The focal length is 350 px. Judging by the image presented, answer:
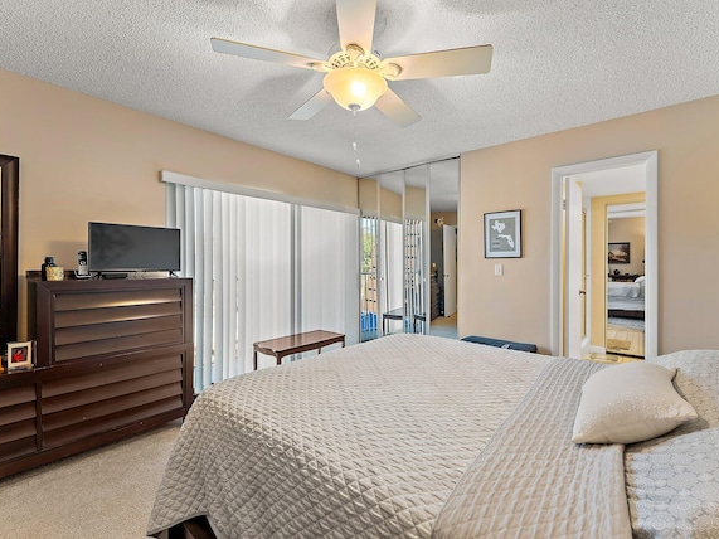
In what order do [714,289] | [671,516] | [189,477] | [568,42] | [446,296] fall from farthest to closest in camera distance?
[446,296]
[714,289]
[568,42]
[189,477]
[671,516]

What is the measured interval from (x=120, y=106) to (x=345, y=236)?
2736 mm

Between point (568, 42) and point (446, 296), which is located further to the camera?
point (446, 296)

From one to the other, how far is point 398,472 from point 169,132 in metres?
3.21

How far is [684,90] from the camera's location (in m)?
2.32

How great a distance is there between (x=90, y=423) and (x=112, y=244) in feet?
3.85

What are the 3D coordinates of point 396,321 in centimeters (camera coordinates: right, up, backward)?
(49, -69, -462)

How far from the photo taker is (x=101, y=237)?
2.43m

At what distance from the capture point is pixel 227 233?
137 inches

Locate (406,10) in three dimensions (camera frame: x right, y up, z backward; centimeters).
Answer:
(22, 122, -163)

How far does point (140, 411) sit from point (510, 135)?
12.5 feet

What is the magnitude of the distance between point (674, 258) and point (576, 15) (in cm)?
204

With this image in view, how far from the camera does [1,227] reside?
88.6 inches

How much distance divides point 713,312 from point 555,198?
4.71ft

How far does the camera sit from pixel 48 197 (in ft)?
8.06

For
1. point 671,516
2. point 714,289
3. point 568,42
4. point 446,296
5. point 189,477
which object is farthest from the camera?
point 446,296

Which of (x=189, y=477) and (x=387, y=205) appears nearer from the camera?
(x=189, y=477)

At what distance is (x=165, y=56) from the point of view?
2.07 meters

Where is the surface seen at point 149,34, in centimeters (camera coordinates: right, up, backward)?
(-110, 123, -188)

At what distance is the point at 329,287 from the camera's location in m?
4.58

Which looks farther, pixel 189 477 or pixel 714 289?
pixel 714 289

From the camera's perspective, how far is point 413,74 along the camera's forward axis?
1.73 m

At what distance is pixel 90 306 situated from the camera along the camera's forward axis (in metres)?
2.34
